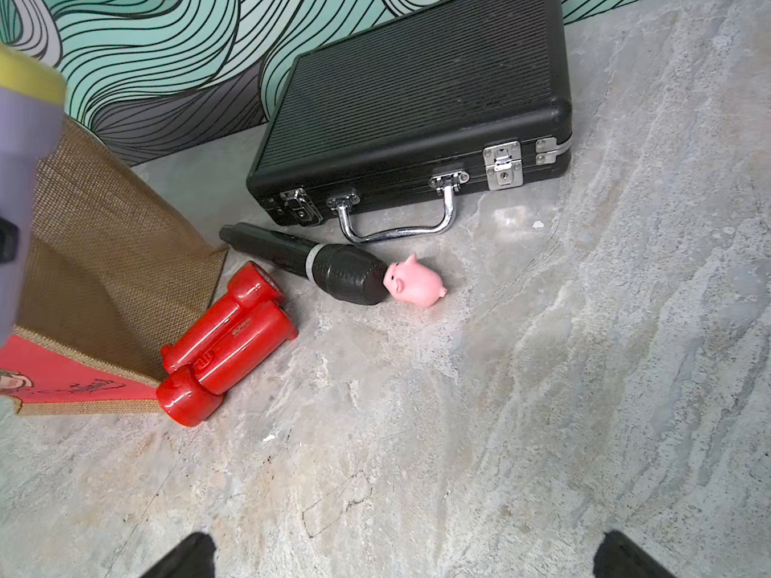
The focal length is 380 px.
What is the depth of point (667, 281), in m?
0.260
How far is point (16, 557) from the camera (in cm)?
35.5
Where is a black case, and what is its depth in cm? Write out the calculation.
Pixel: (414, 101)
Opposite edges: (266, 133), (567, 75)
Span in the image = √((567 − 266)² + (133 − 75)²) = 307 px
Physical span ≈ 28.9 cm
Depth = focal length × physical span / span in the image = 380 × 28.9 / 307 = 35.8 cm
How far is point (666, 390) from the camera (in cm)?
23.2
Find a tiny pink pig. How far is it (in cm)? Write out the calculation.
Pixel: (414, 283)
Opposite edges: (391, 264), (435, 302)
Span in the image = √((435 − 391)² + (302 − 264)²) = 58 px
Physical span ≈ 4.4 cm
Depth = focal length × physical span / span in the image = 380 × 4.4 / 58 = 28.8 cm
